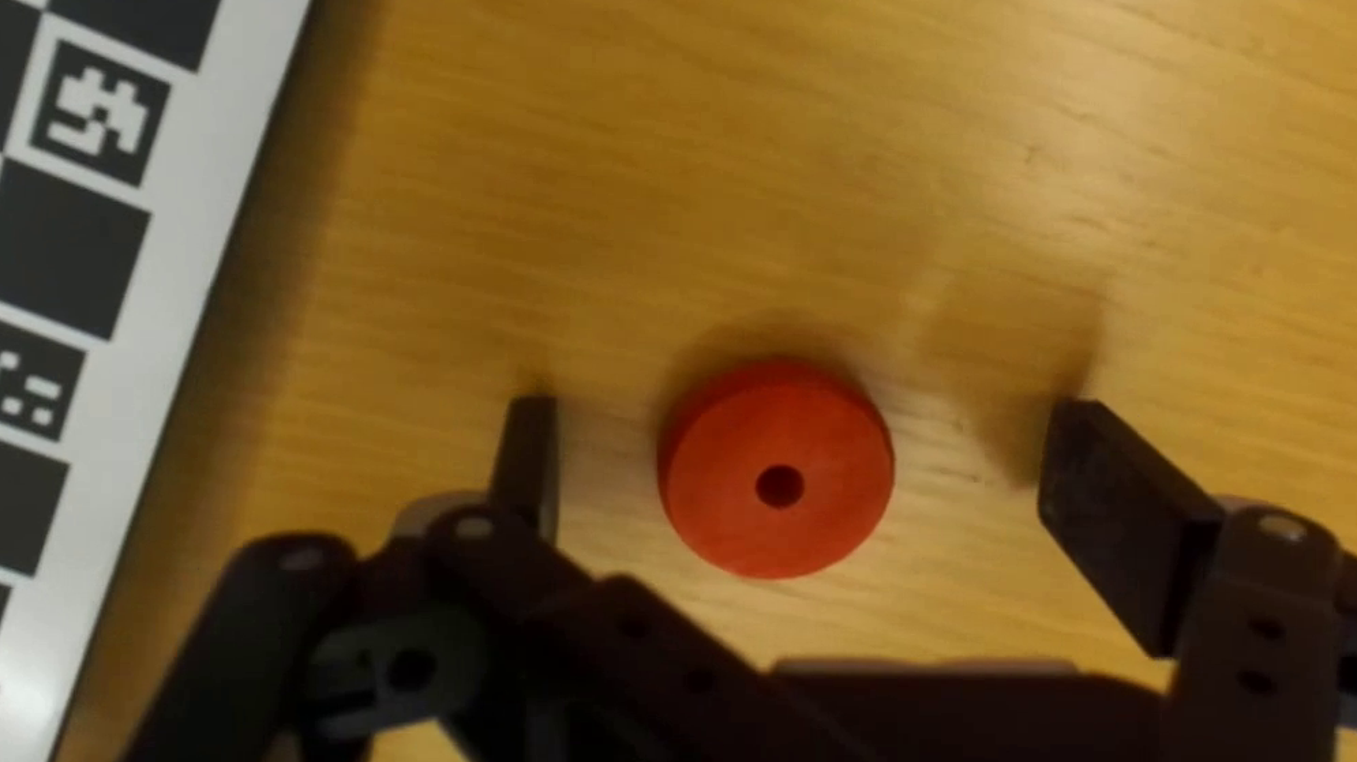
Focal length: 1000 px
the orange disc at (773, 458) width estimate: 3.7 centimetres
the orange disc at (773, 458) distance from viewpoint: 15.8 centimetres
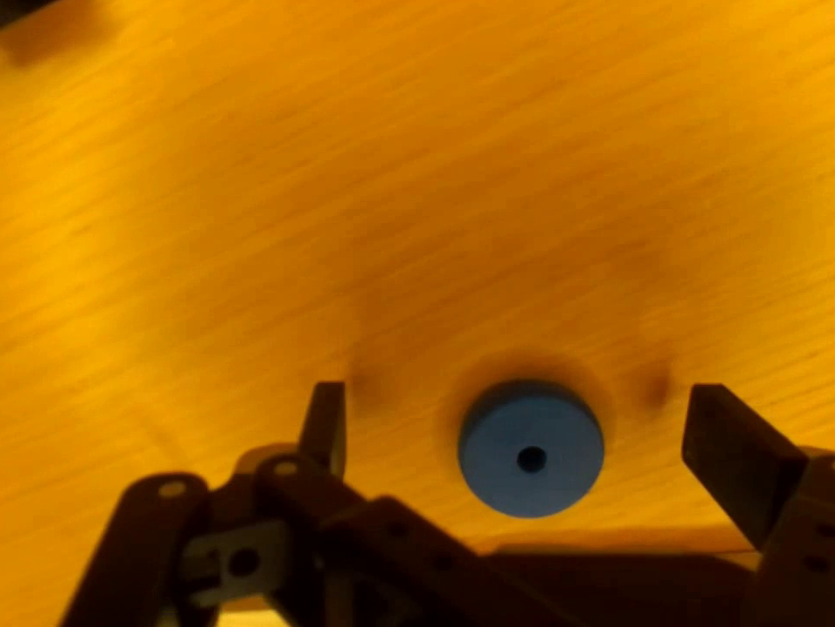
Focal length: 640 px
the blue disc at (531, 438) width estimate: 3.8 centimetres
the blue disc at (531, 438) distance from viewpoint: 17.0 centimetres
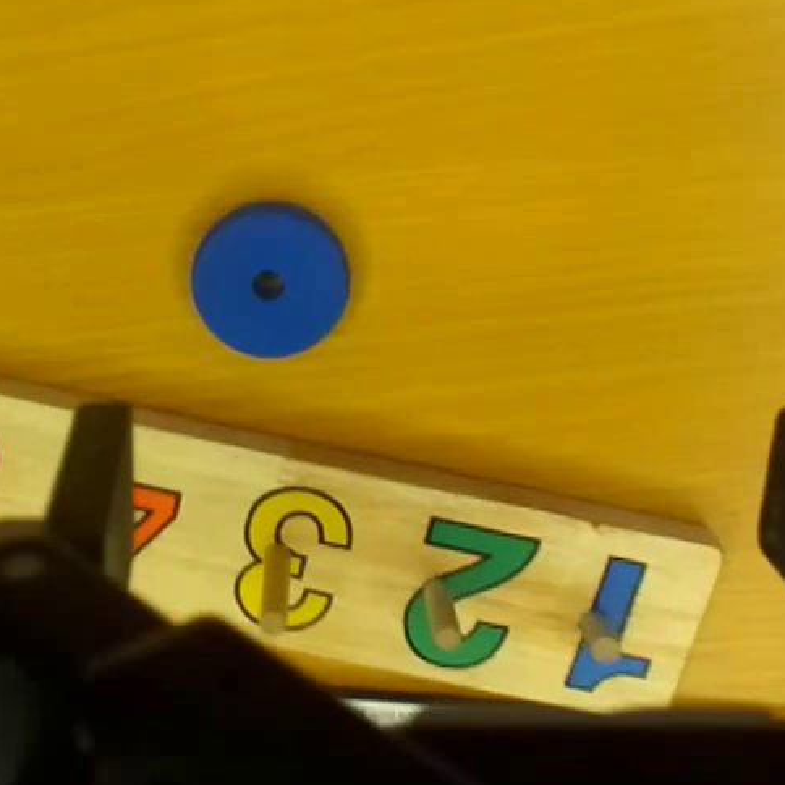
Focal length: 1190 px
the wooden pegged number board at (544, 562) distance from viewpoint: 30.0 centimetres
